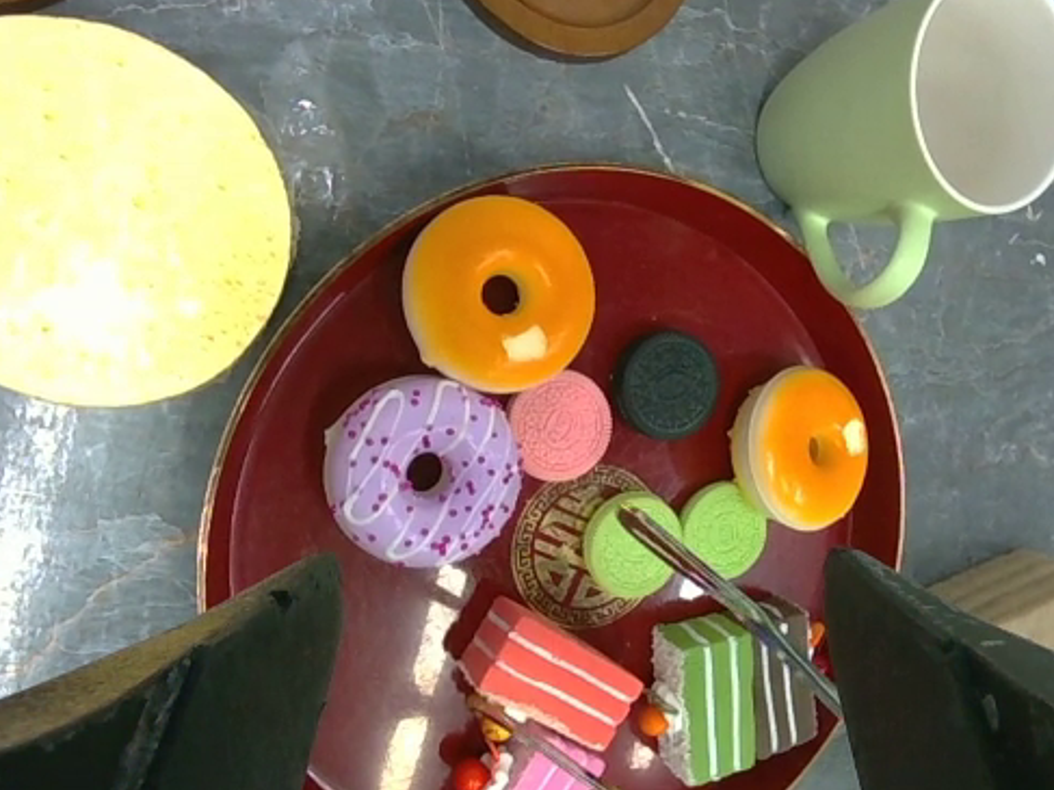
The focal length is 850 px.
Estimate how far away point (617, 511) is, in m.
0.349
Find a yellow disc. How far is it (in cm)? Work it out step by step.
Pixel: (89, 230)
Edge pixels: (88, 22), (88, 403)
Span in the image = 403 - 22 = 381 px
Actual span: about 10.3 cm
Depth = focal length * actual span / span in the image = 850 * 10.3 / 381 = 23.0 cm
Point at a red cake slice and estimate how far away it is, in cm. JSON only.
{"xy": [531, 667], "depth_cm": 32.0}
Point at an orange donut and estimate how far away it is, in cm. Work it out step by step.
Pixel: (498, 273)
Edge pixels: (498, 195), (498, 390)
Span in the image = 390 - 195 = 195 px
Actual span: about 6.7 cm
Depth = focal length * actual span / span in the image = 850 * 6.7 / 195 = 29.2 cm
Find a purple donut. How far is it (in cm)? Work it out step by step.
Pixel: (420, 466)
Edge pixels: (325, 470), (518, 470)
Span in the image = 518 - 325 = 193 px
Actual span: about 6.6 cm
Depth = focal length * actual span / span in the image = 850 * 6.6 / 193 = 29.1 cm
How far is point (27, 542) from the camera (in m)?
0.273
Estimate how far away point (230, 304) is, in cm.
25.2
